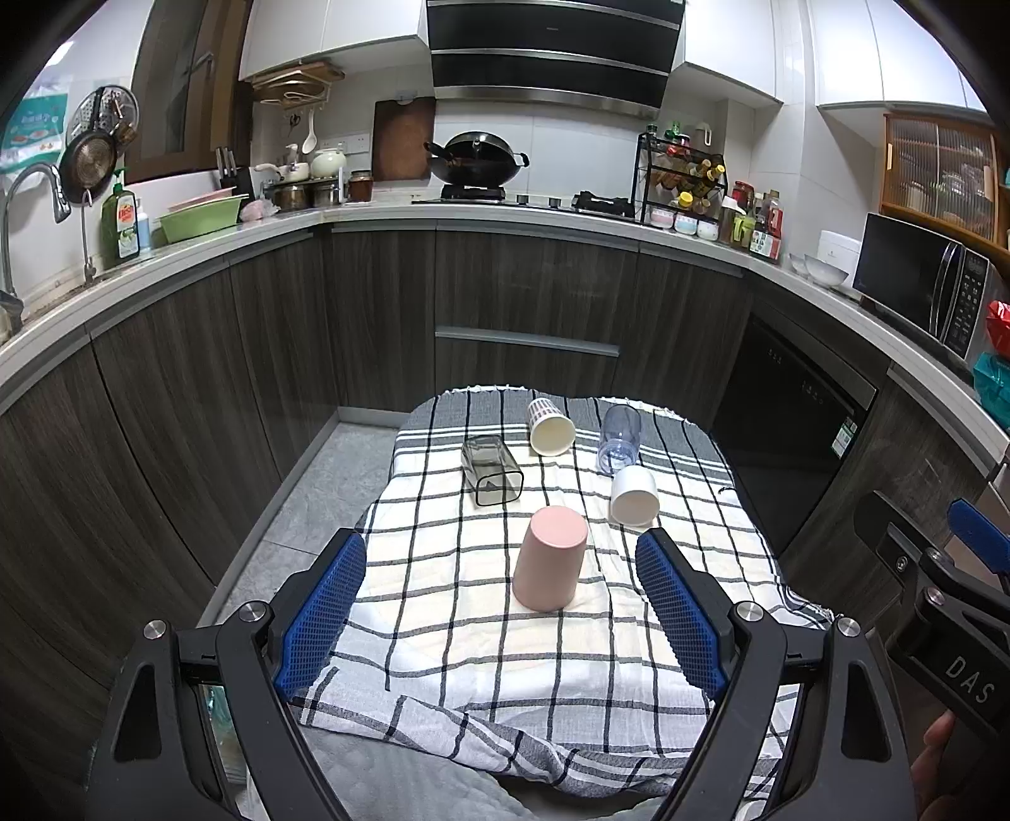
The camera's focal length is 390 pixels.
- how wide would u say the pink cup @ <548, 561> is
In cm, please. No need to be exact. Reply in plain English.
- The span of the pink cup @ <548, 561> from edge to edge is 6 cm.
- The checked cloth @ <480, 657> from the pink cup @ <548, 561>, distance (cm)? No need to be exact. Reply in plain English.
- The direct distance between the checked cloth @ <480, 657> and the pink cup @ <548, 561> works out to 12 cm.
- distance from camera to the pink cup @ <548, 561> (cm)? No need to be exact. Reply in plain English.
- Relative to the camera, the pink cup @ <548, 561> sits at a depth of 36 cm.
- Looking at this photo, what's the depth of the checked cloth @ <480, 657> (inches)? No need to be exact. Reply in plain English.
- The camera sees the checked cloth @ <480, 657> at a depth of 14 in.
